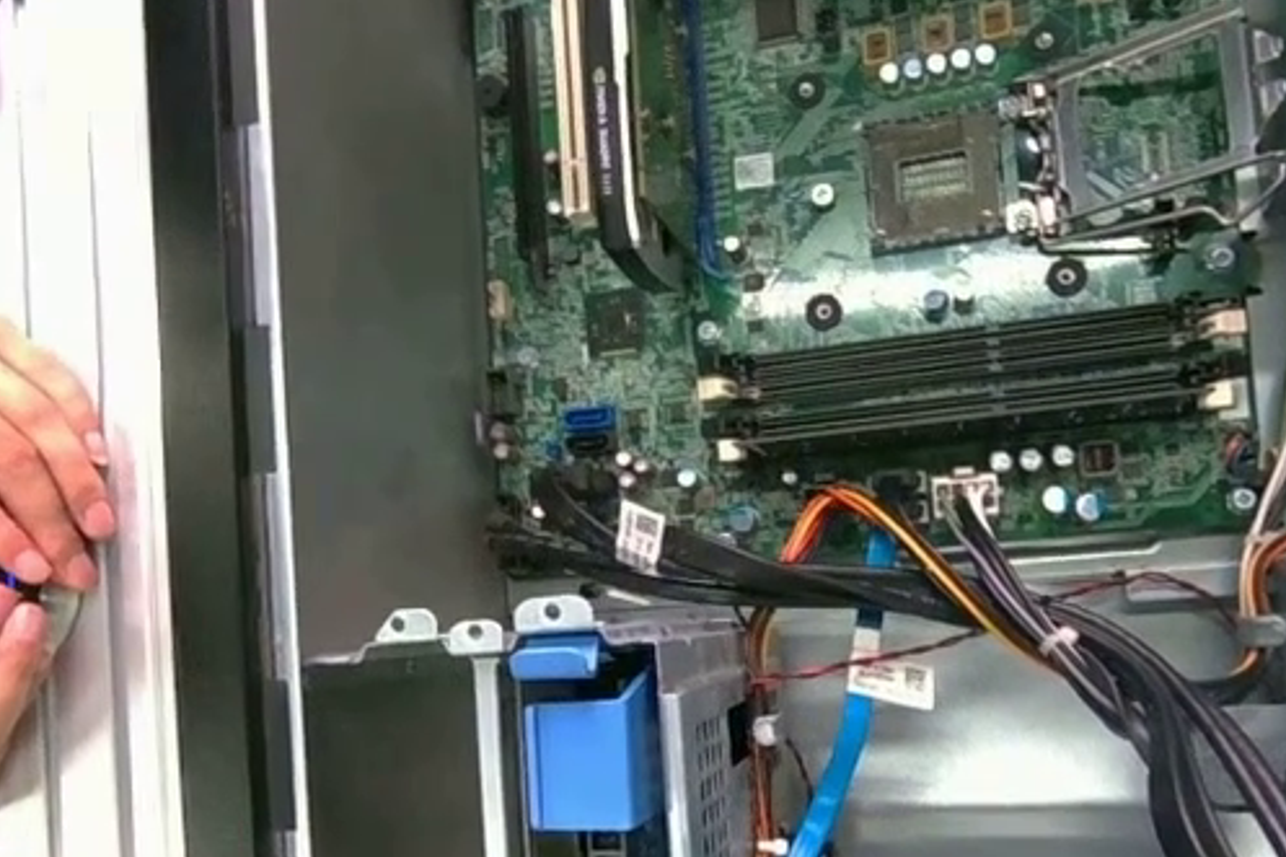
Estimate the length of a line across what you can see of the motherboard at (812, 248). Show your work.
True size ~ 24.9 cm
Edges: (487, 248), (1251, 248)
Size in pixels = 1251 - 487 = 764 px
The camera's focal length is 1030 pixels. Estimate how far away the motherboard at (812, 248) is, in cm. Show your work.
Depth = focal length * true size / size in pixels = 1030 * 24.9 / 764 = 33.6 cm
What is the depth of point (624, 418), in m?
0.356
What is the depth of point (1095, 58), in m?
0.309
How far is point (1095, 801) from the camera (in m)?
0.327
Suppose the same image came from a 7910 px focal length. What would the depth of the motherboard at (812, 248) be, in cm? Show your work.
Depth = focal length * true size / size in pixels = 7910 * 24.9 / 764 = 257.8 cm
